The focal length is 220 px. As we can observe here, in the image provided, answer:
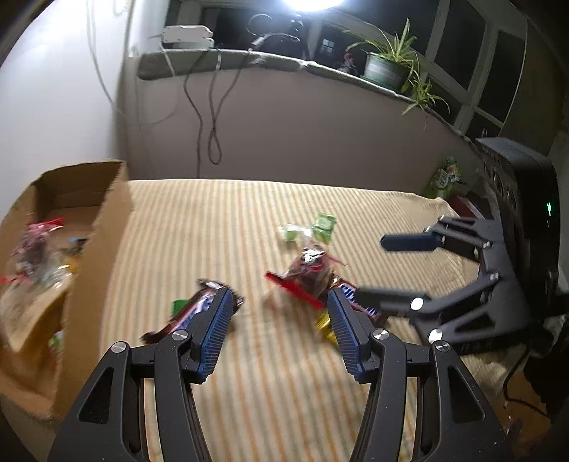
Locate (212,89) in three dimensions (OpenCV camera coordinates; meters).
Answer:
(-0.169, -0.365, 0.435)

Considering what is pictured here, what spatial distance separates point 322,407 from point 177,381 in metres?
0.132

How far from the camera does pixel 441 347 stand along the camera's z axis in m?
0.061

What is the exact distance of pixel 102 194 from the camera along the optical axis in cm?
20.4

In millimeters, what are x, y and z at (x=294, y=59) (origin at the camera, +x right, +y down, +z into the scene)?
(36, -446, 420)

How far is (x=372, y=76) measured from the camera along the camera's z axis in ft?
1.745

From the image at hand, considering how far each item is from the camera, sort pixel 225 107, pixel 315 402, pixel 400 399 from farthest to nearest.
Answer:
1. pixel 225 107
2. pixel 315 402
3. pixel 400 399

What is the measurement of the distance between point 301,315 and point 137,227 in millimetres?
197

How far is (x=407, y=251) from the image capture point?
0.599ft

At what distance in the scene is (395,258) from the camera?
0.261 metres

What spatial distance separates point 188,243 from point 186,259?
0.020m

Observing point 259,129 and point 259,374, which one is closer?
point 259,374

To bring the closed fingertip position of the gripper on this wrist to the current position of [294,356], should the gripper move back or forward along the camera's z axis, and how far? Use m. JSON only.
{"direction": "forward", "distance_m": 0.026}

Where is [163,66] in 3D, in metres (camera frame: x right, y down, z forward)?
(-0.284, -0.412, 0.354)

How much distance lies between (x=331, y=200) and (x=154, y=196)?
0.250 m

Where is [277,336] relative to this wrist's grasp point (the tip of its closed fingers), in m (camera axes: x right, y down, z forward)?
(-0.002, 0.048, 0.037)

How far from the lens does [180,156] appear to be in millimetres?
554

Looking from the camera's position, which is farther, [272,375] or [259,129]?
[259,129]

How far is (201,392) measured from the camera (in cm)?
12.0

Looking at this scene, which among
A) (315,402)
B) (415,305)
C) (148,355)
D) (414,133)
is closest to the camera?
(148,355)

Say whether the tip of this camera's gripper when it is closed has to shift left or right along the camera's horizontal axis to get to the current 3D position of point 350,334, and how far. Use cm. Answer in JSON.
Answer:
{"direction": "right", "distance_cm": 2.8}

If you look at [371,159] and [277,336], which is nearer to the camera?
[277,336]

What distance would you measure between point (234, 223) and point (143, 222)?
4.28 inches

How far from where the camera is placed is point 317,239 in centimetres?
25.7

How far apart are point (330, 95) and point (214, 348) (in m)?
0.628

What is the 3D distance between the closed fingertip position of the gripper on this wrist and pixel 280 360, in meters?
0.067

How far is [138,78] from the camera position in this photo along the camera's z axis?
352 millimetres
